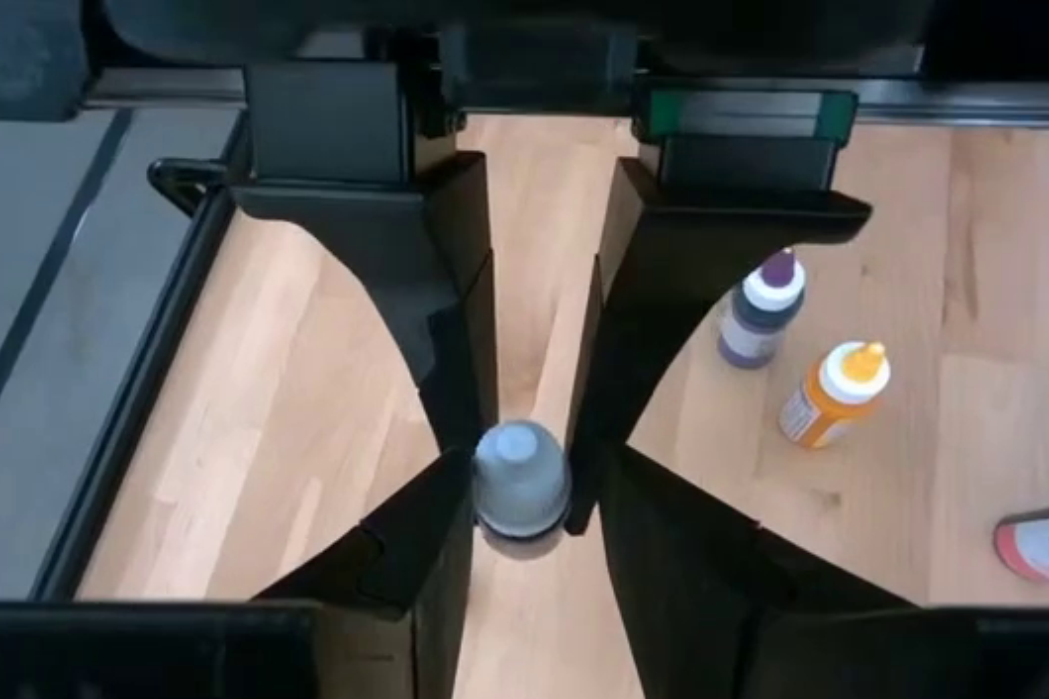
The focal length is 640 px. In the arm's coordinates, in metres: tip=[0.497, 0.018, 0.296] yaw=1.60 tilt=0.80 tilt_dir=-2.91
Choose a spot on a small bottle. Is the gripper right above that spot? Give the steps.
Small bottle: at (519, 476)
Going straight down, the gripper lands at: (544, 474)
Error right in the image ≈ -0.004 m
Error up in the image ≈ -0.002 m
Image right, in the arm's axes = (cos(yaw), sin(yaw)) = (cos(1.60), sin(1.60)) = (-0.029, 1.000)
Image up, in the arm's axes = (-sin(yaw), cos(yaw)) = (-1.000, -0.029)
Move = error right × image right + error up × image up = -0.004 × (-0.029, 1.000) + (-0.002) × (-1.000, -0.029) = (0.002, -0.004) m
New position = tip + move = (0.497, 0.018) + (0.002, -0.004) = (0.499, 0.014) m
Length of the move = √(0.002² + (-0.004)²) = 0.004 m
Lined up (within 0.02 m)? 0.004 < 0.02, so yes
